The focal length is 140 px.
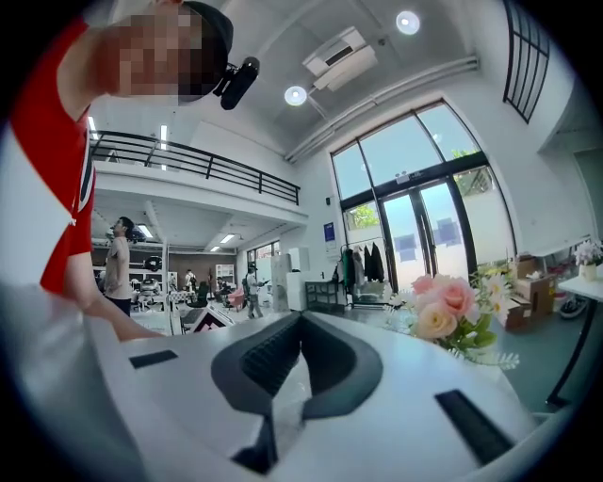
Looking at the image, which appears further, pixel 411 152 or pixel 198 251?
pixel 198 251

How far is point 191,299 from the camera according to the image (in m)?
4.151

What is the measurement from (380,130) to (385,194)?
1.960 metres

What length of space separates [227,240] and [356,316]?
4632mm

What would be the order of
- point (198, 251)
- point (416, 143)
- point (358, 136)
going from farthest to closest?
point (198, 251) > point (358, 136) > point (416, 143)

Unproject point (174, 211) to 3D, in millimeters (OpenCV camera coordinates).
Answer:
(-3067, -683, 2662)

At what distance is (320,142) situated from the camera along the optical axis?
12.161 ft

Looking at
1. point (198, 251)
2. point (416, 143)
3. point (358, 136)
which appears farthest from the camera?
point (198, 251)

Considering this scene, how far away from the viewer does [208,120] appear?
9.317 ft

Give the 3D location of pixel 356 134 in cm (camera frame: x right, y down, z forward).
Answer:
(148.0, -297.2, 330.6)

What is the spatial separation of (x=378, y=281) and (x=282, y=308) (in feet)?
8.953

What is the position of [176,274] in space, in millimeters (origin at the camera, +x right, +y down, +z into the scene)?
(-5830, 1583, 5143)

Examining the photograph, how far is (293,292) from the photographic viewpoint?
11.716 ft

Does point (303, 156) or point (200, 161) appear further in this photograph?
point (303, 156)

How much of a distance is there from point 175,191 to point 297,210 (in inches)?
113.25

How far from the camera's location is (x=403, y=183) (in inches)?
101.17

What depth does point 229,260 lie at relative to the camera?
267.10 inches

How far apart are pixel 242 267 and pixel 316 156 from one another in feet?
18.969

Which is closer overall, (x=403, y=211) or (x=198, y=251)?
(x=403, y=211)

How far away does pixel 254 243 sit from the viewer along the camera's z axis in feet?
20.340

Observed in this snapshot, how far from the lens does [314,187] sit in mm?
4034

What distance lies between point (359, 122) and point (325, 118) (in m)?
1.009

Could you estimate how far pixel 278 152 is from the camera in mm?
4308
